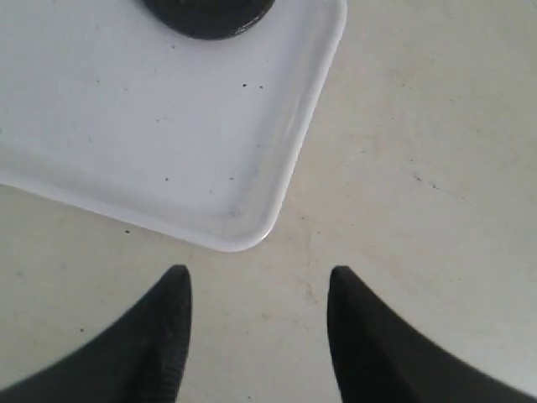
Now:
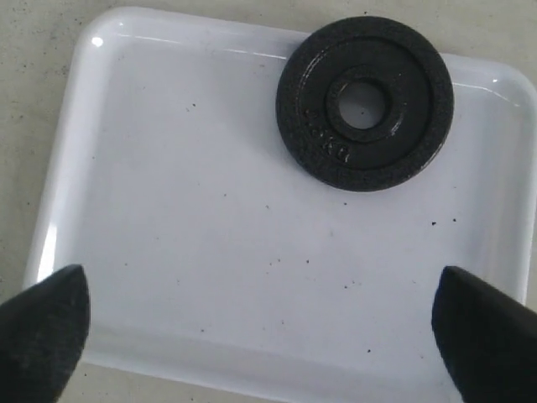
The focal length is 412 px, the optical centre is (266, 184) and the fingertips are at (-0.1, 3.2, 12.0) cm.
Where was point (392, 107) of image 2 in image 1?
out of view
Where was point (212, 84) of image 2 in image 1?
out of view
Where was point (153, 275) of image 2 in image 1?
out of view
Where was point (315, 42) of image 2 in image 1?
out of view
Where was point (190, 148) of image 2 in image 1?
out of view
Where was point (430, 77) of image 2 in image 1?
out of view
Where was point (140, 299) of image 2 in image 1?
out of view
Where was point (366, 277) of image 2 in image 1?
[176, 116]
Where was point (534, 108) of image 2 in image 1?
[339, 9]
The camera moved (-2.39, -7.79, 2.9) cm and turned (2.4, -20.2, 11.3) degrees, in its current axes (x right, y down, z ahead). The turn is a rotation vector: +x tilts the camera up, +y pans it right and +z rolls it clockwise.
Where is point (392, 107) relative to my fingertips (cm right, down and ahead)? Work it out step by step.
Match in image 1: out of view, so can't triangulate
Depth by eye ≈ 21.2 cm
Right of the camera = (x - centre x) × depth / focal length = (392 - 266) × 21.2 / 412 = 6.5 cm
Down from the camera = (y - centre y) × depth / focal length = (107 - 184) × 21.2 / 412 = -4.0 cm
From the fingertips = (right, down, depth) - fingertips = (6.5, -4.0, 21.2) - (-0.1, 3.2, 12.0) = (6.6, -7.2, 9.2) cm
Between the fingers? no
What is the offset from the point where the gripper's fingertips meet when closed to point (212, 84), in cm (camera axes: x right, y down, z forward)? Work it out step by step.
Match in image 1: out of view, so can't triangulate
Depth by eye ≈ 23.9 cm
Right of the camera = (x - centre x) × depth / focal length = (212 - 266) × 23.9 / 412 = -3.1 cm
Down from the camera = (y - centre y) × depth / focal length = (84 - 184) × 23.9 / 412 = -5.8 cm
From the fingertips = (right, down, depth) - fingertips = (-3.1, -5.8, 23.9) - (-0.1, 3.2, 12.0) = (-3.0, -9.0, 11.9) cm
Between the fingers? no
